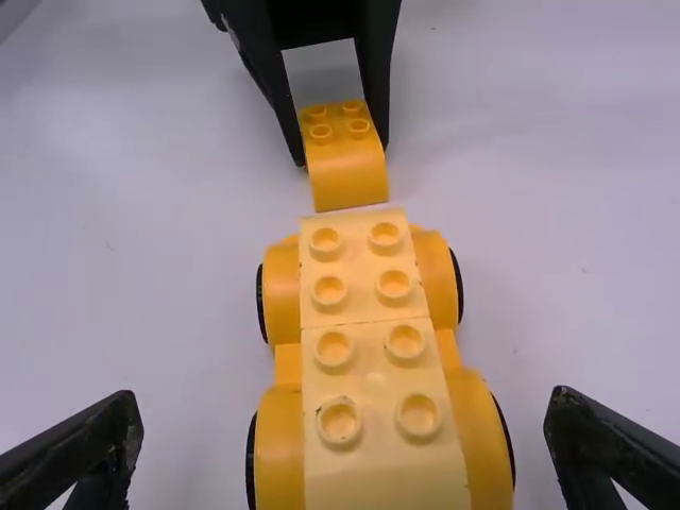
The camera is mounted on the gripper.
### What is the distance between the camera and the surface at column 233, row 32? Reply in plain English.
Along the camera's viewing axis, the surface at column 233, row 32 is 0.174 m out.

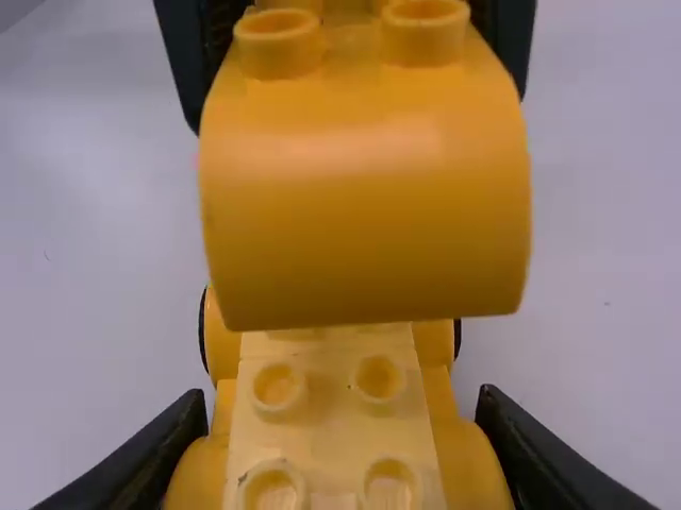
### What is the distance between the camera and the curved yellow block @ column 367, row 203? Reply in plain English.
Along the camera's viewing axis, the curved yellow block @ column 367, row 203 is 0.040 m out.

